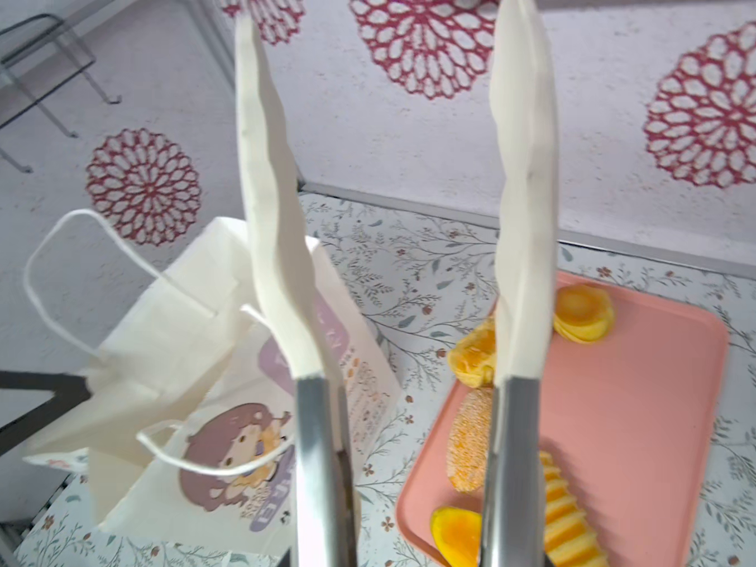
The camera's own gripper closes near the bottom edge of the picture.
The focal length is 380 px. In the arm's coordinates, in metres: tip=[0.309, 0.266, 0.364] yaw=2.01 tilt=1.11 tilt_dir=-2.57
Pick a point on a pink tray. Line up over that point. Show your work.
Pink tray: pixel (638, 406)
Spot straight below the gripper: (412, 540)
Gap right in the picture ≈ 0.174 m
Gap up in the picture ≈ 0.160 m
Picture right, in the arm's axes = (cos(yaw), sin(yaw)) = (cos(2.01), sin(2.01)) = (-0.425, 0.905)
Picture up, in the arm's axes = (-sin(yaw), cos(yaw)) = (-0.905, -0.425)
Move = gap right × picture right + gap up × picture up = 0.174 × (-0.425, 0.905) + 0.160 × (-0.905, -0.425) = (-0.219, 0.089) m
Goal = tip + move = (0.309, 0.266) + (-0.219, 0.089) = (0.090, 0.355) m
Length of the move = √((-0.219)² + 0.089²) = 0.236 m
Lined up to begin with (within 0.02 m)? 0.236 ≥ 0.02, so no
